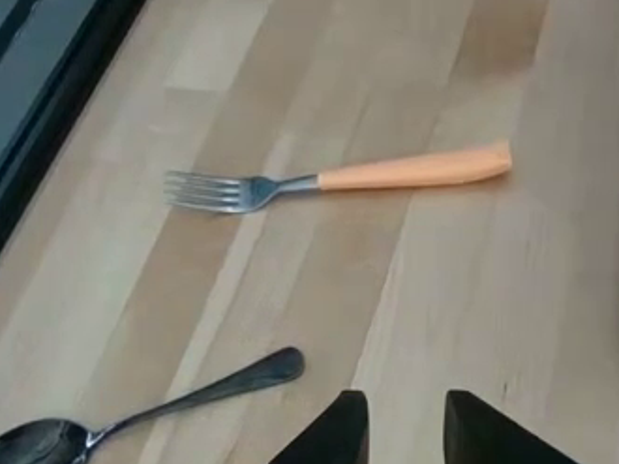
(1) If the wrist camera were rolled a full turn about its viewing axis before the shot, which side of the thin handle at <282, 365> would the orange handle at <452, 168> appear on, left or right? Return JSON.
Solution: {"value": "right"}
(2) Approaching the orange handle at <452, 168> to sweep it apart from the thin handle at <282, 365>: come at it from the right or left, in camera terms? Return JSON.
Solution: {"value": "left"}
(3) Going from the top of the image toward the bottom, which do you get to later: the orange handle at <452, 168> or the thin handle at <282, 365>? Return JSON.
Solution: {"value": "the thin handle"}
(4) If this photo were turned upside down, which would then appear higher in it: the orange handle at <452, 168> or the thin handle at <282, 365>? Return JSON.
Solution: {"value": "the thin handle"}
